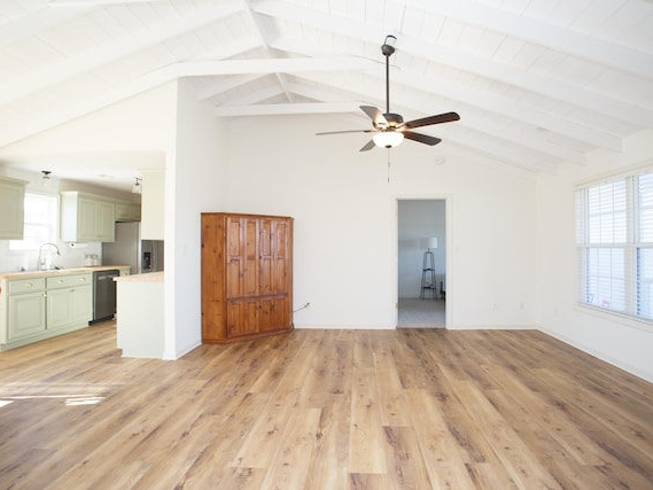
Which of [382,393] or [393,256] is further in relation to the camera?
[393,256]

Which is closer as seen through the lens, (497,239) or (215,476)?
(215,476)

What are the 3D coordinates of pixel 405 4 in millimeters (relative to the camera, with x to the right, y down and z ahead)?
(627, -1892, 2545)

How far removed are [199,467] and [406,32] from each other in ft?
12.3

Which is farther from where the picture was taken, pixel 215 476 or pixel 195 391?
pixel 195 391

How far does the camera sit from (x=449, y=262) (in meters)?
5.22

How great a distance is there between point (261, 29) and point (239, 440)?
377 centimetres

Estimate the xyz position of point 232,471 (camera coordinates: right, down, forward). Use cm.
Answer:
(-54, 130, 192)

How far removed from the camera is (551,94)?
9.57 feet

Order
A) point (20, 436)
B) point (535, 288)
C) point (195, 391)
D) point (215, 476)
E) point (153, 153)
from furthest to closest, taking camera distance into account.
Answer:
point (535, 288) → point (153, 153) → point (195, 391) → point (20, 436) → point (215, 476)

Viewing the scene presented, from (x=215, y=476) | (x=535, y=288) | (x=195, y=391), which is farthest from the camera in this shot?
(x=535, y=288)

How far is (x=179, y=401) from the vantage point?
9.24 feet

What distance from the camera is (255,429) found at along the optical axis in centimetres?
235

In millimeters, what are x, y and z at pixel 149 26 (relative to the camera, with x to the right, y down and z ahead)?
(-1663, -2066, 3193)

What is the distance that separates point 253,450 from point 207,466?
0.28m

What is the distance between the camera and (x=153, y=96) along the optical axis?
392 cm

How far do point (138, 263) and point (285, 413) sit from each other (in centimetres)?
492

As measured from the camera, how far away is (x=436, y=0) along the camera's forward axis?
8.12 feet

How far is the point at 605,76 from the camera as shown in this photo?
2.67 m

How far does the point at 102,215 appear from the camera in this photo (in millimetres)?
6145

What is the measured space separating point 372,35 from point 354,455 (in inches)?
135

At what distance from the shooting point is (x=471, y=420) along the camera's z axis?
2.41 metres

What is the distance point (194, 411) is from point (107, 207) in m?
5.11
